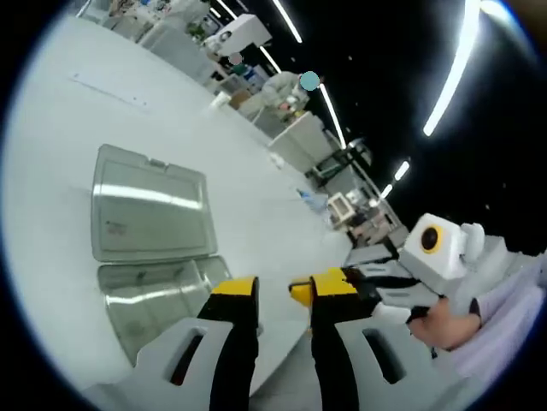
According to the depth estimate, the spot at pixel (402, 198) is 442.7 cm from the camera.
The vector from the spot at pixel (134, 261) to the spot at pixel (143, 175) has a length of 9.6 cm.
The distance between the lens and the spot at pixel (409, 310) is 9.3 cm.
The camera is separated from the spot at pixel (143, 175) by 16.2 cm.
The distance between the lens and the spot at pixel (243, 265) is 30.9 cm.
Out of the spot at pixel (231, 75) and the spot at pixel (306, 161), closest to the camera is the spot at pixel (306, 161).
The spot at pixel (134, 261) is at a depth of 12.0 cm.
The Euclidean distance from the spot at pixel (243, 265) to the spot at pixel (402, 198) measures 549.6 cm.
